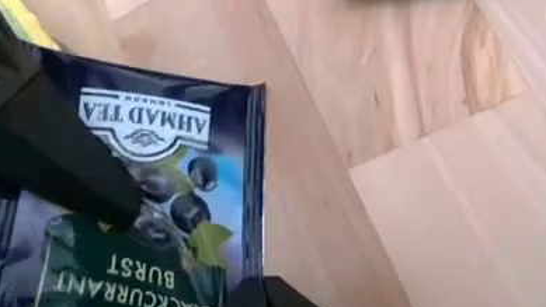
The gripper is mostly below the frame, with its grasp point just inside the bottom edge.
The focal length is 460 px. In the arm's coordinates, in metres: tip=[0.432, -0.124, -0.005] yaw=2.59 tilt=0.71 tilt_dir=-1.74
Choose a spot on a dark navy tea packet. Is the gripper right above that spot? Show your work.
Dark navy tea packet: at (121, 253)
Where the gripper would land: (264, 301)
Gap right in the image: about -0.028 m
Gap up in the image: about 0.010 m
Image right, in the arm's axes = (cos(yaw), sin(yaw)) = (cos(2.59), sin(2.59)) = (-0.852, 0.524)
Image up, in the arm's axes = (-sin(yaw), cos(yaw)) = (-0.524, -0.852)
Move = gap right * image right + gap up * image up = -0.028 * (-0.852, 0.524) + 0.010 * (-0.524, -0.852) = (0.019, -0.023) m
Goal = tip + move = (0.432, -0.124) + (0.019, -0.023) = (0.451, -0.147) m
Distance to move = sqrt(0.019^2 + (-0.023)^2) = 0.030 m
Lined up (within 0.02 m)? 0.030 >= 0.02, so no
